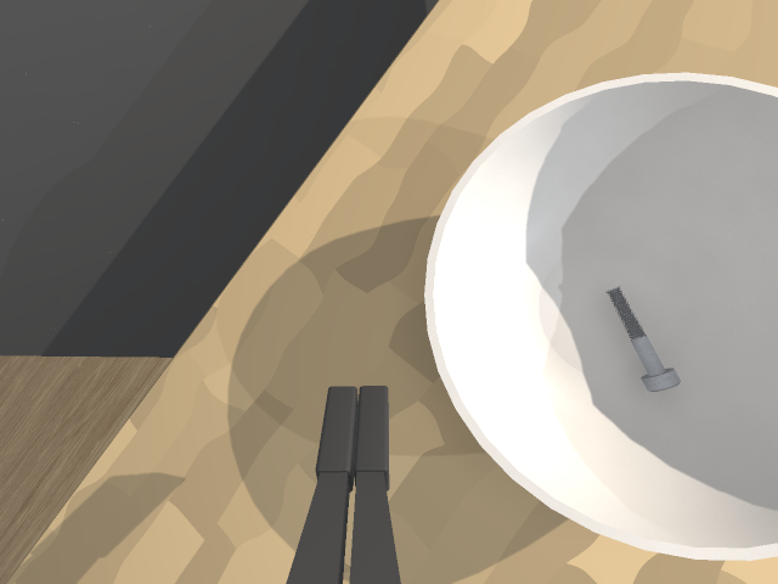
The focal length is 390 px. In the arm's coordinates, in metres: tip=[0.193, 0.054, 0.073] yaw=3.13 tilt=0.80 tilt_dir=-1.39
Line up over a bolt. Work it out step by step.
Bolt: pixel (643, 348)
Spot straight below the gripper: (392, 386)
Offset right in the image ≈ 0.099 m
Offset up in the image ≈ 0.015 m
Image right, in the arm's axes = (cos(yaw), sin(yaw)) = (cos(3.13), sin(3.13)) = (-1.000, 0.012)
Image up, in the arm's axes = (-sin(yaw), cos(yaw)) = (-0.012, -1.000)
Move = offset right * image right + offset up * image up = 0.099 * (-1.000, 0.012) + 0.015 * (-0.012, -1.000) = (-0.099, -0.014) m
New position = tip + move = (0.193, 0.054) + (-0.099, -0.014) = (0.094, 0.040) m
Distance to move = sqrt((-0.099)^2 + (-0.014)^2) = 0.100 m
Lined up before the move (within 0.02 m)? 0.100 >= 0.02, so no
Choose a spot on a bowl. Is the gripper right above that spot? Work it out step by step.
Bowl: pixel (562, 347)
Spot straight below the gripper: (392, 386)
Offset right in the image ≈ 0.072 m
Offset up in the image ≈ 0.016 m
Image right, in the arm's axes = (cos(yaw), sin(yaw)) = (cos(3.13), sin(3.13)) = (-1.000, 0.012)
Image up, in the arm's axes = (-sin(yaw), cos(yaw)) = (-0.012, -1.000)
Move = offset right * image right + offset up * image up = 0.072 * (-1.000, 0.012) + 0.016 * (-0.012, -1.000) = (-0.072, -0.015) m
New position = tip + move = (0.193, 0.054) + (-0.072, -0.015) = (0.121, 0.039) m
Distance to move = sqrt((-0.072)^2 + (-0.015)^2) = 0.074 m
Lined up (within 0.02 m)? 0.074 >= 0.02, so no
